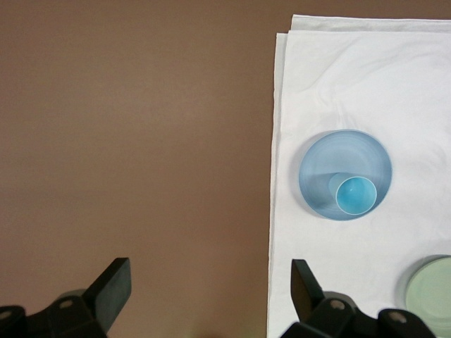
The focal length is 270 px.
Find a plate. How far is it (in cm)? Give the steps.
Location: (338, 148)
Edges: (298, 175), (391, 175)
Apparent size = 391 - 298 = 93 px
Real size ≈ 19.5 cm
Depth = focal length × real size / apparent size = 270 × 19.5 / 93 = 56.6 cm
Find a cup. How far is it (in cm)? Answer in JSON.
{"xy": [353, 194], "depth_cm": 55.6}
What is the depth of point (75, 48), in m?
0.590
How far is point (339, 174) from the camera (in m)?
0.586
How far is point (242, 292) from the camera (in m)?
0.658
